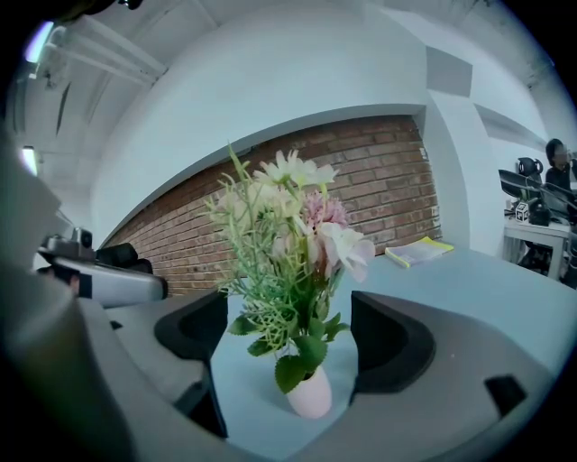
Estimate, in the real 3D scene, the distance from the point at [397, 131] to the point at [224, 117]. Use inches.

34.1 inches

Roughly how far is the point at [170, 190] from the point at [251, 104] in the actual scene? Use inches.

32.1 inches

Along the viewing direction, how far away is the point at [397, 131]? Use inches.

19.6 inches

